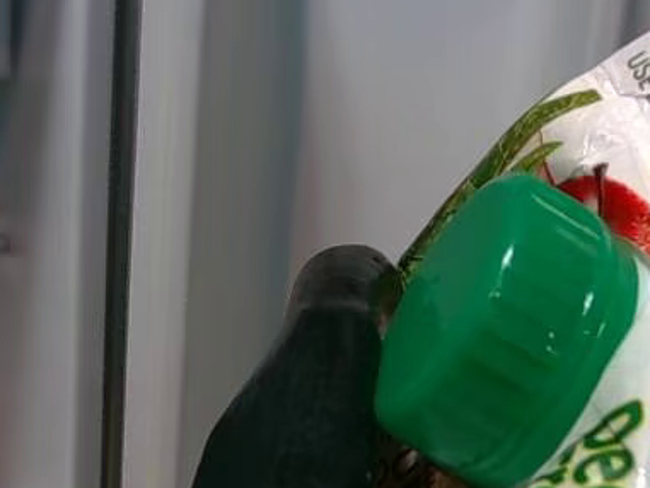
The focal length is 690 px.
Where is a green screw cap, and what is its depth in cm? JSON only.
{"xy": [516, 311], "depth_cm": 5.9}
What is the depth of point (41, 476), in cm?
40.0
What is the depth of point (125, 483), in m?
0.324
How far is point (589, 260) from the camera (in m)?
0.062
